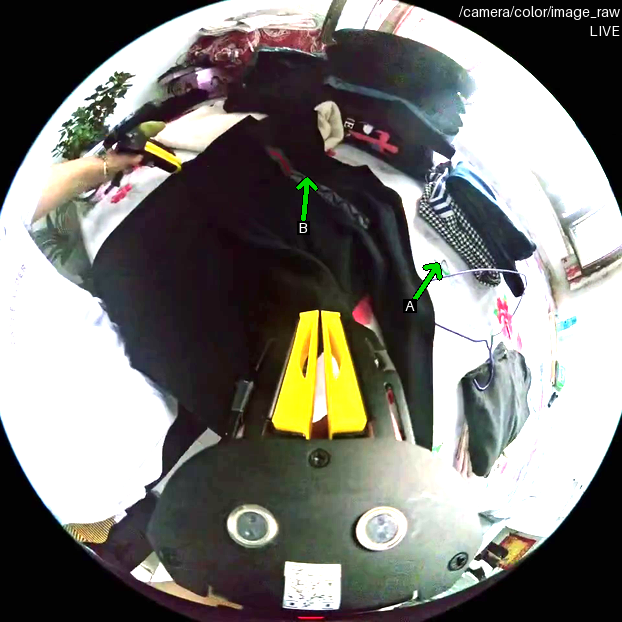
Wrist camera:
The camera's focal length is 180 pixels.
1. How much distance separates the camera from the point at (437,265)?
Roughly 363 mm from the viewpoint.
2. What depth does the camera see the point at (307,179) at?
328 mm.
